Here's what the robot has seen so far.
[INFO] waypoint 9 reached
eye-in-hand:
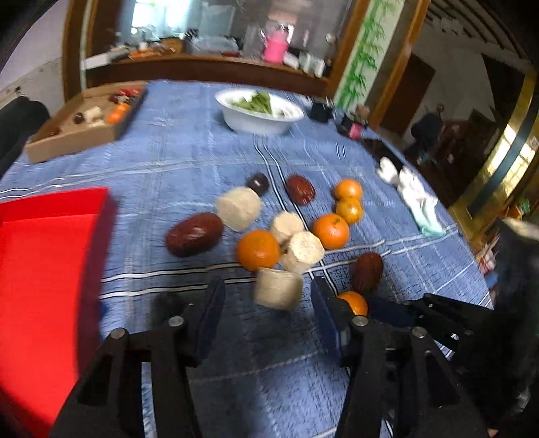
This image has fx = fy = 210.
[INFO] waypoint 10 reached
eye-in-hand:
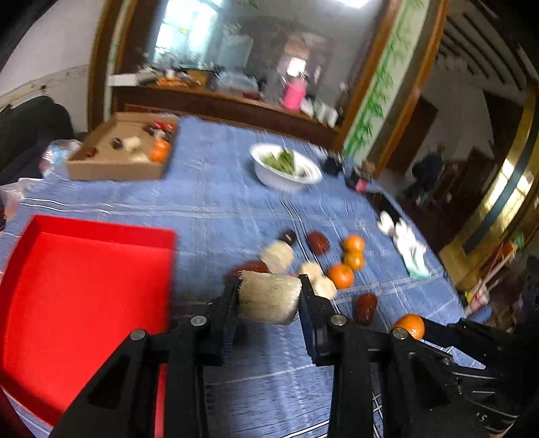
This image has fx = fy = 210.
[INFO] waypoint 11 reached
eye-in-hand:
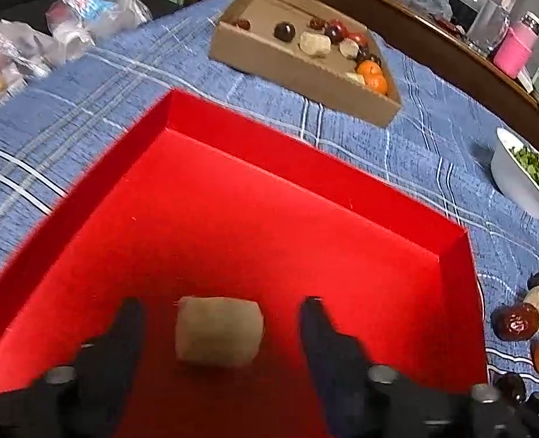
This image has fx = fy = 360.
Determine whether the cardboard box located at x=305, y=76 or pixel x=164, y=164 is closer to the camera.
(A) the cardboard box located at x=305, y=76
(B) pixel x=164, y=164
B
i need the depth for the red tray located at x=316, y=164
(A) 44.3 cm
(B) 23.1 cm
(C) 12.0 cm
B
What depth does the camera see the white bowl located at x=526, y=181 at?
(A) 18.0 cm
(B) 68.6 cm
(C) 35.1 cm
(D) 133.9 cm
C
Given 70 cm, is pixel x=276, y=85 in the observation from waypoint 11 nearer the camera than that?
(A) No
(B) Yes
B
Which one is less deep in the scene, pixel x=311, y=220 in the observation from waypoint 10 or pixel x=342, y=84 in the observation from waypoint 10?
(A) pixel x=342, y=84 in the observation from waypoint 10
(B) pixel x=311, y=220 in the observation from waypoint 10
B
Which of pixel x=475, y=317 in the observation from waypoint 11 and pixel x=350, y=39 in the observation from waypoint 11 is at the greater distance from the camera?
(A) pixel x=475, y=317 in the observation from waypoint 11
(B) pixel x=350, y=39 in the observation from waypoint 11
B
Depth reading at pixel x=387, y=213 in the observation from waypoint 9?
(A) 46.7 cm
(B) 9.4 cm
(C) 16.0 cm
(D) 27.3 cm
D
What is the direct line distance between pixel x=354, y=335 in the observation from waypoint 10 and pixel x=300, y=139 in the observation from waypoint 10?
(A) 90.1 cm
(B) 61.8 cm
A
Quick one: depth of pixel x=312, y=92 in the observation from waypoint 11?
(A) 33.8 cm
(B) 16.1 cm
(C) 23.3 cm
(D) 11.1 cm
A
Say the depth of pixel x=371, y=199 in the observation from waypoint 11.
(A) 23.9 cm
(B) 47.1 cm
A
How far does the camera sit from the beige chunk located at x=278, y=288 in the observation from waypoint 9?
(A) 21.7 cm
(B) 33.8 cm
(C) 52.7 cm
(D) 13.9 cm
D
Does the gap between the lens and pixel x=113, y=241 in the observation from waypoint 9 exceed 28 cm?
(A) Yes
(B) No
B
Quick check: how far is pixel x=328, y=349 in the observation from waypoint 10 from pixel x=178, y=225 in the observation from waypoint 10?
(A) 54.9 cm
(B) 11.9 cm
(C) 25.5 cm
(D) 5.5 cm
C
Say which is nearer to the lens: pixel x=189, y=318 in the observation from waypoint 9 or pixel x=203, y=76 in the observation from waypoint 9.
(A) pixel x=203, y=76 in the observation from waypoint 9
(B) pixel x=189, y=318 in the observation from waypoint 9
B
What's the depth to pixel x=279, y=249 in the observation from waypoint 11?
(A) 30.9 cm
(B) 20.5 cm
B
